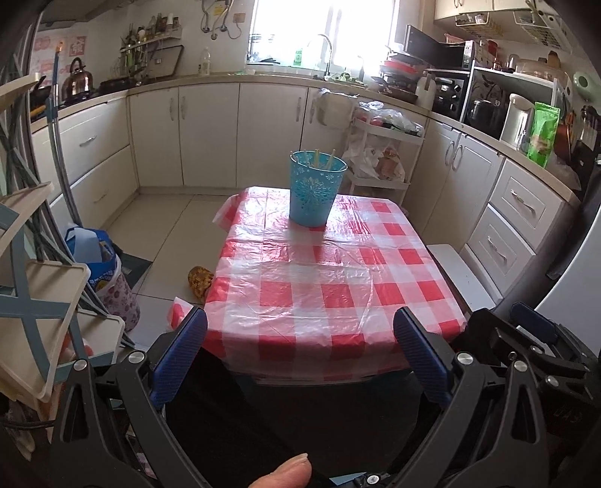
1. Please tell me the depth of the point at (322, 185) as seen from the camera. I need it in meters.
The camera is 0.489 meters from the point at (322, 185).
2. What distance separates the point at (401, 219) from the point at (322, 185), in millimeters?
Around 324 millimeters, point to point.
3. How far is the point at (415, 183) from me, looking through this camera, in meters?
The point at (415, 183) sits about 1.296 meters away.
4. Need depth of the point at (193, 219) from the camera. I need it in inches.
It's 49.0 inches away.
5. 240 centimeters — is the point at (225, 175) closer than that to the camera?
Yes
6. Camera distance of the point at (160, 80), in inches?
About 45.7 inches from the camera.
